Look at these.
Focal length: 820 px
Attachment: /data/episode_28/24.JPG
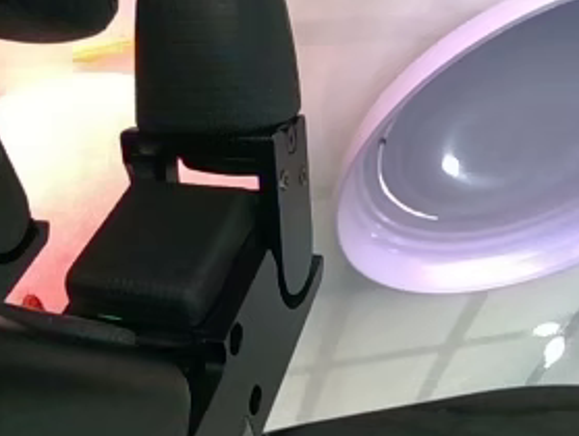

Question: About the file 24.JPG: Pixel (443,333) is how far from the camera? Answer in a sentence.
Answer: Pixel (443,333) has a depth from the camera of 538 millimetres.

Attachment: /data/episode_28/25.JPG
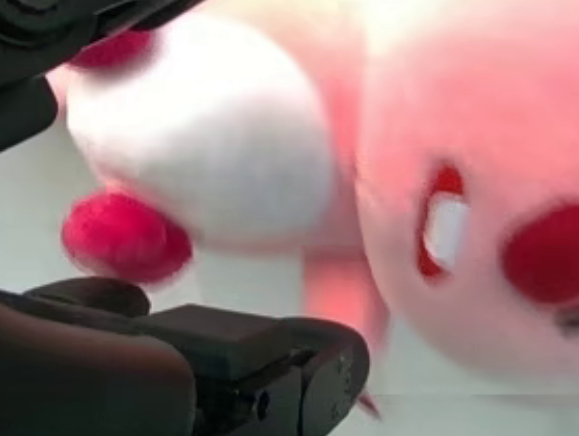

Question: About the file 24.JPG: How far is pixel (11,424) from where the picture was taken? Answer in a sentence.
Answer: The estimated depth of pixel (11,424) from the camera is 71 millimetres.

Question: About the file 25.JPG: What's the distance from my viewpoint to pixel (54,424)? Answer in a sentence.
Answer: Seen from the camera, pixel (54,424) lies at a depth of 75 millimetres.

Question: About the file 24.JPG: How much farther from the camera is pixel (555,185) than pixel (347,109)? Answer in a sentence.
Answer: How much farther pixel (555,185) is than pixel (347,109) from the camera: 84 millimetres.

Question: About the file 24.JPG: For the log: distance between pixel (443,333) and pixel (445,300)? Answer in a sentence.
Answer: The 3D distance between pixel (443,333) and pixel (445,300) comes to 45 millimetres.

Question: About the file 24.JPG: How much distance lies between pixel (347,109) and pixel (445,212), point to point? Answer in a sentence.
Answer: A string stretched from pixel (347,109) to pixel (445,212) would measure 103 millimetres.

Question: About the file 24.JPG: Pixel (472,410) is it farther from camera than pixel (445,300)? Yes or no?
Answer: yes

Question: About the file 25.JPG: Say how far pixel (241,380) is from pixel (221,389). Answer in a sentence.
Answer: distance from pixel (241,380) to pixel (221,389) is roughly 4 millimetres

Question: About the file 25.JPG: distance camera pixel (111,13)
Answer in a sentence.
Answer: Measured from the camera, pixel (111,13) is 89 millimetres away.

